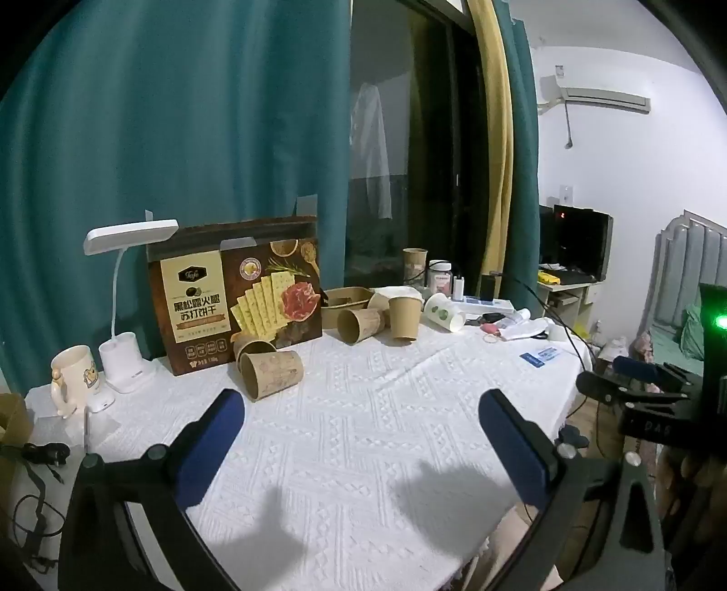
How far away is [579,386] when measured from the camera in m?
0.168

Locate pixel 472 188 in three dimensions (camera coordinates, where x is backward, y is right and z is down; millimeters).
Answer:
(-1151, 528, -569)

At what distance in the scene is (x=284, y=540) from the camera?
0.622 feet

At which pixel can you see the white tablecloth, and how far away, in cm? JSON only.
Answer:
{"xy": [364, 409], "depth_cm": 38.7}

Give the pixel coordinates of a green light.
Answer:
[720,322]

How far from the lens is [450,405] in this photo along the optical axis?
1.275 feet

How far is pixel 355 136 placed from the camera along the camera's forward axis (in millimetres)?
1458

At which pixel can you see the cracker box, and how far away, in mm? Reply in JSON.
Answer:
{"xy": [236, 291], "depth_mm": 469}

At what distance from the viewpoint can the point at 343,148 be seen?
1.851 ft

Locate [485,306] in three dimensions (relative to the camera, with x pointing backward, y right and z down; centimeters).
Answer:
(-70.1, 33.5, -0.9)

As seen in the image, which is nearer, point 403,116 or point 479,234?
point 479,234

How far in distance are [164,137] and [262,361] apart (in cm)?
47.6

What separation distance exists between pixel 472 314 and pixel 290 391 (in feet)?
1.683

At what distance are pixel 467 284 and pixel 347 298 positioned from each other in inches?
28.34

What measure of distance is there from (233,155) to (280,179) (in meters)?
0.125

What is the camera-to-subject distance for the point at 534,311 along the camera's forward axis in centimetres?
118.9

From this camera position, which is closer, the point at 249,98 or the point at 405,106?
the point at 249,98

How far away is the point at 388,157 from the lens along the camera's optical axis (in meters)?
1.406

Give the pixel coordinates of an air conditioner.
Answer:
(600, 98)

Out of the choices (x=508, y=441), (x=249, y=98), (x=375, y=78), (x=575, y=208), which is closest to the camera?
(x=508, y=441)

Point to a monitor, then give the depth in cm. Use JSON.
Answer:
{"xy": [577, 241], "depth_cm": 143.7}

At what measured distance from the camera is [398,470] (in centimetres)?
28.2
